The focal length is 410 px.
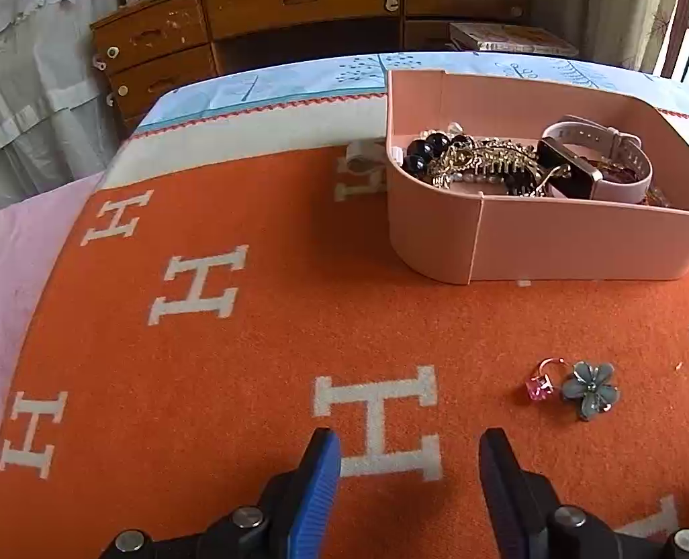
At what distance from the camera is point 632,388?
13.2 cm

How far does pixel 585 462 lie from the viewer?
0.386 ft

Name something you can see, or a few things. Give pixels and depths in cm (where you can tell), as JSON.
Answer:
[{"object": "orange blanket", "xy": [261, 374], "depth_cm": 16.0}, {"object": "pink box", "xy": [557, 239], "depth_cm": 15.4}, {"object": "pale watch", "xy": [598, 162]}, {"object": "pink-stone ring", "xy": [541, 382]}]

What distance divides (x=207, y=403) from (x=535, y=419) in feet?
0.417

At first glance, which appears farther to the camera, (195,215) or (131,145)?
(131,145)

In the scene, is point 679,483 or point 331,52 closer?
point 679,483

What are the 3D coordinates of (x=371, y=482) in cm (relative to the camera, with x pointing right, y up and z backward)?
(0.7, -6.8, -12.7)

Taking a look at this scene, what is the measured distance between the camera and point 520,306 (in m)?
0.165

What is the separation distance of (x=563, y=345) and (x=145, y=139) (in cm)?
35.2

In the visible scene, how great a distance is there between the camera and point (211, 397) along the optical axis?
0.156 metres

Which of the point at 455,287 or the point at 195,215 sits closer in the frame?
the point at 455,287

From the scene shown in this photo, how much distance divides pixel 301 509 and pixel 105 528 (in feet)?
0.360

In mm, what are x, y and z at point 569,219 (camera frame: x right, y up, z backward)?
(87, 26, -145)

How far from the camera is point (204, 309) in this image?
186 mm

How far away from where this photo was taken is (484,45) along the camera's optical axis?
2.285 feet

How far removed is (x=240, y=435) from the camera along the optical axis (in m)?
0.144

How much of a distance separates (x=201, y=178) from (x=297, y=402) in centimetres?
17.8

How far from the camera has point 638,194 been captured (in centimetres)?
16.6
